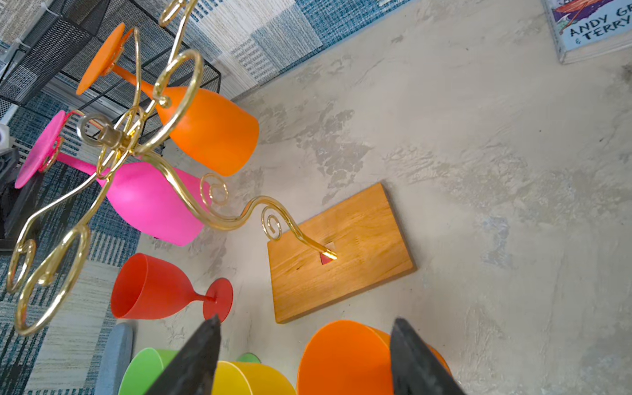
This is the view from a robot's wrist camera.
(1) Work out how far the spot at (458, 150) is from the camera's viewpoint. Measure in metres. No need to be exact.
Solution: 0.41
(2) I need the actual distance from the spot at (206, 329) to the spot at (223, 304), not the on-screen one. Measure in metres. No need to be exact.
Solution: 0.49
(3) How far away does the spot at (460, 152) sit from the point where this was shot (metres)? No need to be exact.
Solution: 0.41
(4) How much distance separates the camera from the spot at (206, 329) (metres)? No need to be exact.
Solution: 0.09
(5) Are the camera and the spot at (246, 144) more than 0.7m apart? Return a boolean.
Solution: False
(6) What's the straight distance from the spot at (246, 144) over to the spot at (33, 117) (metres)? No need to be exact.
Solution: 0.72
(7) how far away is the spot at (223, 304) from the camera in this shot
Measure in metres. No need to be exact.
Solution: 0.54
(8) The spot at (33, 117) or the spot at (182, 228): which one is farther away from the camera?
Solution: spot at (33, 117)
